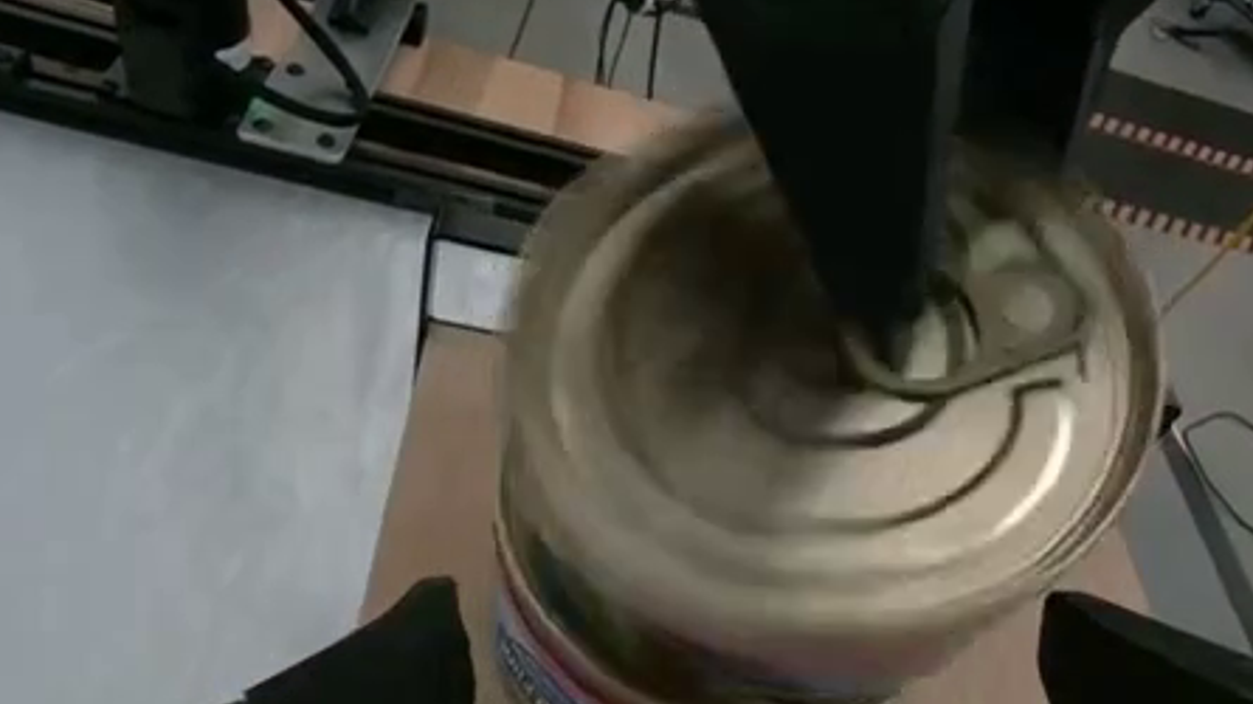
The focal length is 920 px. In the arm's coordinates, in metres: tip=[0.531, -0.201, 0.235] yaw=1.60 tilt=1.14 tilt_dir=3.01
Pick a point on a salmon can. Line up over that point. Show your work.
Salmon can: pixel (803, 505)
Going straight down, the gripper lands at: (779, 623)
Offset right in the picture ≈ -0.003 m
Offset up in the picture ≈ 0.005 m
Picture right, in the arm's axes = (cos(yaw), sin(yaw)) = (cos(1.60), sin(1.60)) = (-0.029, 1.000)
Picture up, in the arm's axes = (-sin(yaw), cos(yaw)) = (-1.000, -0.029)
Move = offset right × picture right + offset up × picture up = -0.003 × (-0.029, 1.000) + 0.005 × (-1.000, -0.029) = (-0.005, -0.003) m
New position = tip + move = (0.531, -0.201) + (-0.005, -0.003) = (0.526, -0.204) m
Length of the move = √((-0.005)² + (-0.003)²) = 0.006 m
Lined up already (within 0.02 m)? 0.006 < 0.02, so yes
